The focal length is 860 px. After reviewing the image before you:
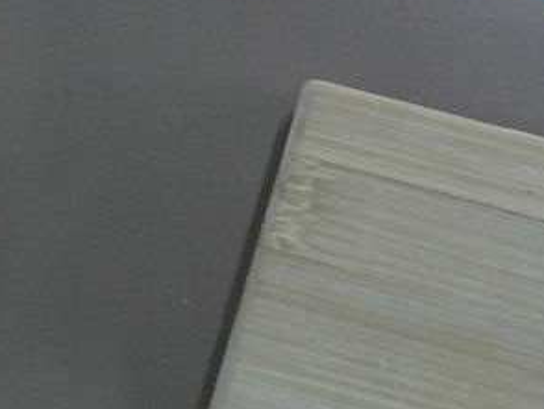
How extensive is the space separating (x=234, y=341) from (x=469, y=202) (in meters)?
0.064

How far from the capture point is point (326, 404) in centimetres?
20.0

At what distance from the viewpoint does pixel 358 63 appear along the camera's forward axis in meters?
0.219

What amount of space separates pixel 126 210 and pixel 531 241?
0.100 meters

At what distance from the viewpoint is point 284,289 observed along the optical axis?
0.202 meters

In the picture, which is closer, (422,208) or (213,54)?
(422,208)

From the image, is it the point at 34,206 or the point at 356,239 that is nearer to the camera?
the point at 356,239

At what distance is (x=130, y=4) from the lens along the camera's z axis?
0.224m

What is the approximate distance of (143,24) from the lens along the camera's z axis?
224 millimetres

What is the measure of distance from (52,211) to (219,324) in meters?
0.051

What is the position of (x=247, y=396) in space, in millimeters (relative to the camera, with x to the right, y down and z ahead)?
(-5, 44, 202)

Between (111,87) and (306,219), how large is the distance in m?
0.063

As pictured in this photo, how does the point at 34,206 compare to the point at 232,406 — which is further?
the point at 34,206

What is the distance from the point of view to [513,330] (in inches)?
7.78

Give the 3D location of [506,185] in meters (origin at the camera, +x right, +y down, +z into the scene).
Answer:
(0.055, -0.004, 0.200)

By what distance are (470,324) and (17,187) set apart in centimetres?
11.7

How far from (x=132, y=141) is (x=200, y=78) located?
2.4cm

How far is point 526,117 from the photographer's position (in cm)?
21.5

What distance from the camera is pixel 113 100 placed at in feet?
0.731

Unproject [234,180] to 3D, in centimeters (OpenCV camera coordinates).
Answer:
(-1.0, -0.6, 21.9)

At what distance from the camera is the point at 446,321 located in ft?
0.652
